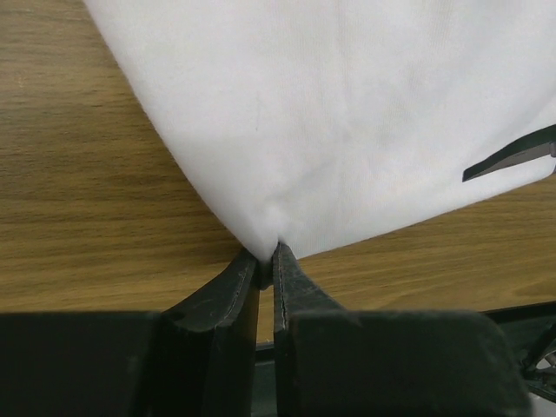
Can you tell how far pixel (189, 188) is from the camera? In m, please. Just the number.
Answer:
0.125
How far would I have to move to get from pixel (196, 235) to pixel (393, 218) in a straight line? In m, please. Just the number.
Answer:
0.082
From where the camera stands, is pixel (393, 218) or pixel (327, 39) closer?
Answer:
pixel (327, 39)
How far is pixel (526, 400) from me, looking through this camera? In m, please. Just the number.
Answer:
0.029
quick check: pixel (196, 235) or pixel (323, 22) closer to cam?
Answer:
pixel (323, 22)
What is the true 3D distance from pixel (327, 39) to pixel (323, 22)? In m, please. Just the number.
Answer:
0.005
